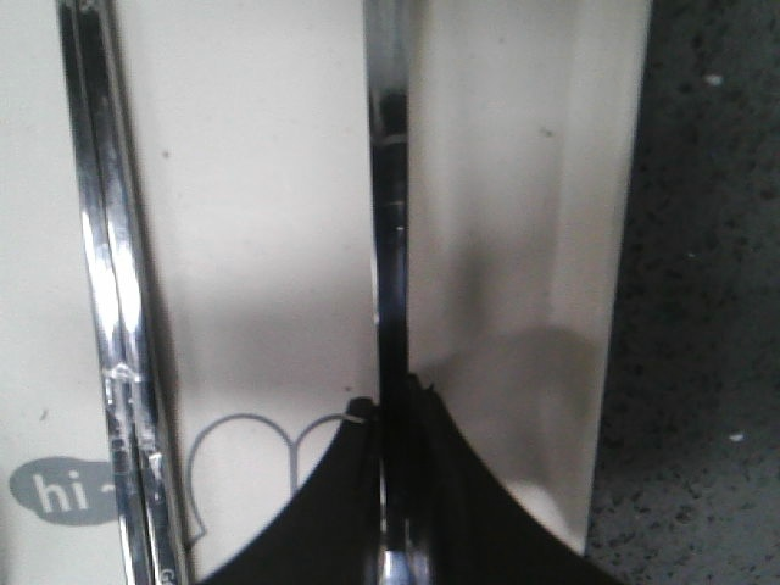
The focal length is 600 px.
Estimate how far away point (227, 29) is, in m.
0.11
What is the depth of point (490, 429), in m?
0.13
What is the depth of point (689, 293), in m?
0.12
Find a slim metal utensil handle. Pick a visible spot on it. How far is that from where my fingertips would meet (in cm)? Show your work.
Where the fingertips would meet: at (401, 443), depth ≈ 11.7 cm
Slim metal utensil handle: at (152, 551), depth ≈ 14.0 cm
Forward = object depth - fingertip depth = 14.0 - 11.7 = 2.3 cm
Right of the fingertips ≈ -5.7 cm
Down from the fingertips ≈ 3.1 cm
Distance = √(forward² + right² + down²) = √(2.3² + (-5.7)² + 3.1²) = 6.9 cm
